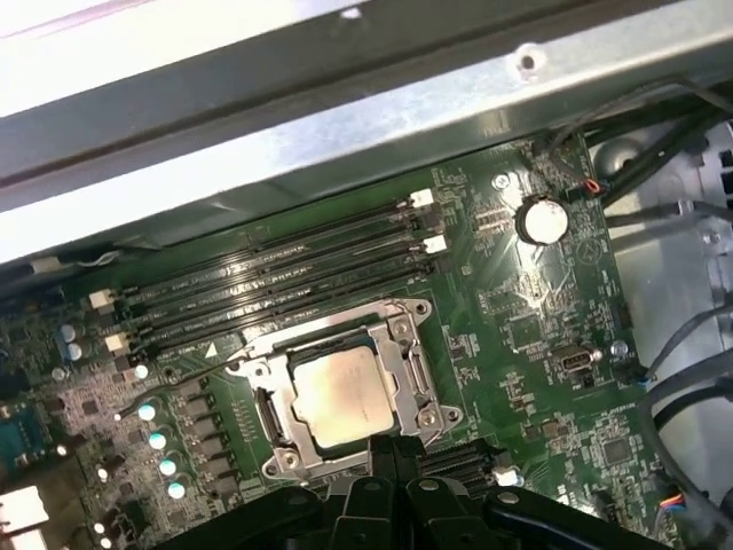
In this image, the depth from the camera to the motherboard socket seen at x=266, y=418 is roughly 218 millimetres.
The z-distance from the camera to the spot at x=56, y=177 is 64 millimetres.
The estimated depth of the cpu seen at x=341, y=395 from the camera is 217 millimetres.
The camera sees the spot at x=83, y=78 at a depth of 62 millimetres.
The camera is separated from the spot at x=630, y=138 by 229 millimetres.
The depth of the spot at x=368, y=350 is 215 millimetres.
